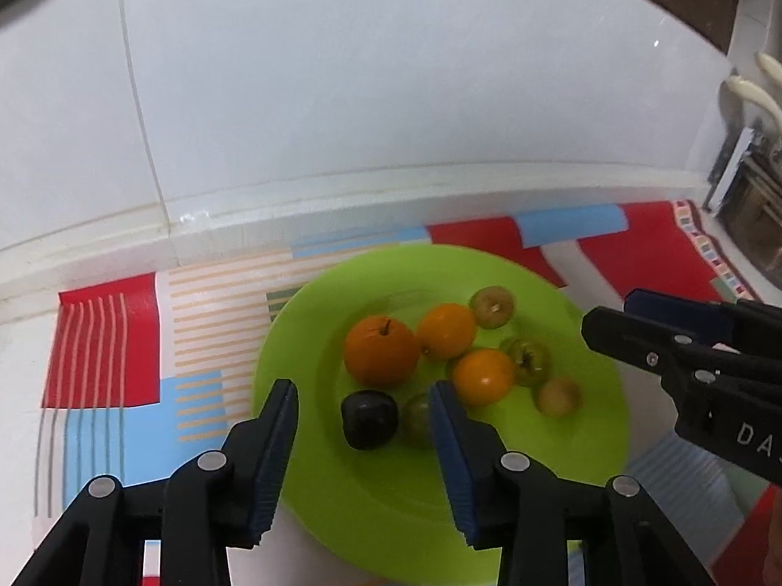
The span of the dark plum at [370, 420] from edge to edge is 2.6 centimeters.
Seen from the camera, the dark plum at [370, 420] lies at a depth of 17.0 centimeters.
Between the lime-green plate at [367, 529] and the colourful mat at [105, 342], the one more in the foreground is the lime-green plate.
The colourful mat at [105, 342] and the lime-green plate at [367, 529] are 19.9 centimeters apart.
